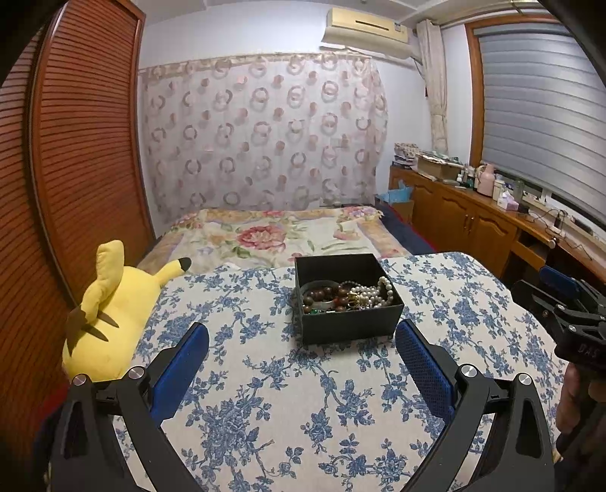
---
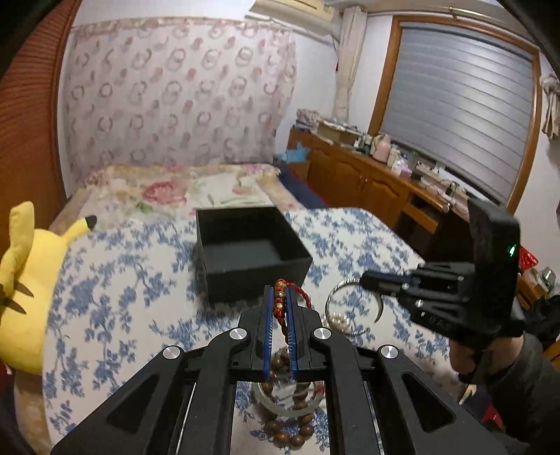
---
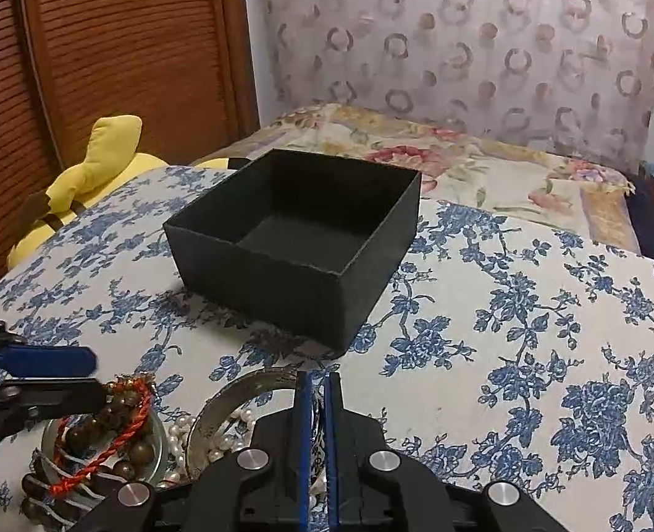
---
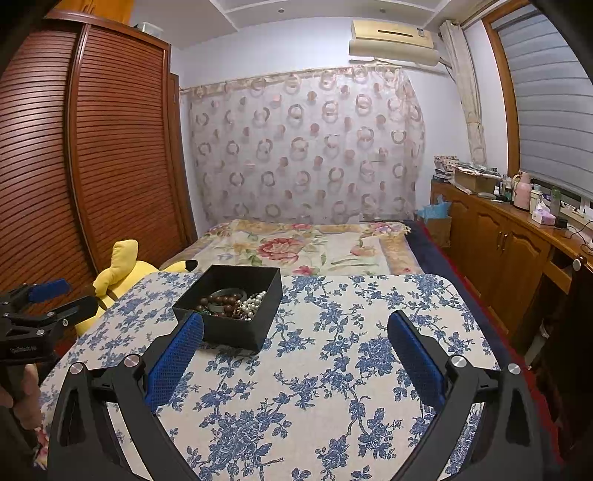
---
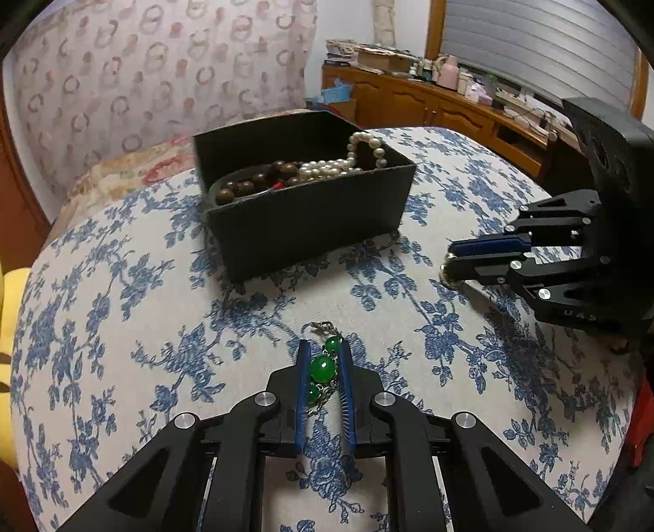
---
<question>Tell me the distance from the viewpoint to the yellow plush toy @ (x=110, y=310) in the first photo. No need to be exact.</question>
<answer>Approx. 42 cm.</answer>
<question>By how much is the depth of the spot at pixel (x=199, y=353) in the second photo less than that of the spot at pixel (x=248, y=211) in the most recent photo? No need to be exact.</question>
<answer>5 cm.</answer>
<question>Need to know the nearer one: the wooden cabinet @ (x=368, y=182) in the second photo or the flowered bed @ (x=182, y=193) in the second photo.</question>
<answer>The flowered bed.</answer>
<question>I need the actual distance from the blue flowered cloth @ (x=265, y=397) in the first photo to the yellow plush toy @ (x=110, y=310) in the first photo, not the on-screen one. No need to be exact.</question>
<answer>Approx. 48 cm.</answer>
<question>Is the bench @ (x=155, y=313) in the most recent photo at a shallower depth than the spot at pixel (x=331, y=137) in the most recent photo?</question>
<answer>Yes.</answer>
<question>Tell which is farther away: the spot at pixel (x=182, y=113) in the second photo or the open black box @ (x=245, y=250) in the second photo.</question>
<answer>The spot at pixel (x=182, y=113) in the second photo.</answer>
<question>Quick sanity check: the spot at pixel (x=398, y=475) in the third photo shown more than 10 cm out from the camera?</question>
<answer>No.</answer>
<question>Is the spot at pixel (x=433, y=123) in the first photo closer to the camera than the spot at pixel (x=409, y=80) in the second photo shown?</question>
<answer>No.</answer>
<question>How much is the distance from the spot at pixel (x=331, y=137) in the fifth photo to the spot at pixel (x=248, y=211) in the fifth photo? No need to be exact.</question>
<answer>Approx. 15 cm.</answer>
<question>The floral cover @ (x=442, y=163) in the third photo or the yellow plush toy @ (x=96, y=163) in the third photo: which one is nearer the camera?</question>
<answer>The yellow plush toy.</answer>
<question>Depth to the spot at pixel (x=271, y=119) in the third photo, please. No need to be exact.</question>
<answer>Approx. 230 cm.</answer>
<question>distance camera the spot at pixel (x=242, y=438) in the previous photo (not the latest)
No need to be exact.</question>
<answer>Approx. 17 cm.</answer>
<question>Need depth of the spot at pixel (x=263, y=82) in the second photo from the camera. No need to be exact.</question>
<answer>Approx. 171 cm.</answer>
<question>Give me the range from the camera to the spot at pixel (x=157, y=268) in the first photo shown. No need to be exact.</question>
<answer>Approx. 83 cm.</answer>
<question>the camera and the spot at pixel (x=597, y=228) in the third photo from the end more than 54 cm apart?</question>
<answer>Yes.</answer>
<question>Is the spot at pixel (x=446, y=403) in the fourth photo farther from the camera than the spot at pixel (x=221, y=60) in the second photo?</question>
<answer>No.</answer>
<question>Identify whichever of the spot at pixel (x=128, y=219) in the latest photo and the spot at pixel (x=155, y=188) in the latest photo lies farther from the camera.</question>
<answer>The spot at pixel (x=155, y=188) in the latest photo.</answer>
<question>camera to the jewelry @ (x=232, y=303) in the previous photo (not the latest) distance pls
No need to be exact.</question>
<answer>Approx. 33 cm.</answer>
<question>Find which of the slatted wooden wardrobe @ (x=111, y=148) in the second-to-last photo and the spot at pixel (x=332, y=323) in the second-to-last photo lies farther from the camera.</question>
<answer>The slatted wooden wardrobe @ (x=111, y=148) in the second-to-last photo.</answer>
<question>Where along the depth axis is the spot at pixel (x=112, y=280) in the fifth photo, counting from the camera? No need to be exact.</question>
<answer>Approx. 15 cm.</answer>
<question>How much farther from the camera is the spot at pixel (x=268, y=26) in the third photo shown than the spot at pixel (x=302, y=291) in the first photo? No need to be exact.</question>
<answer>159 cm.</answer>
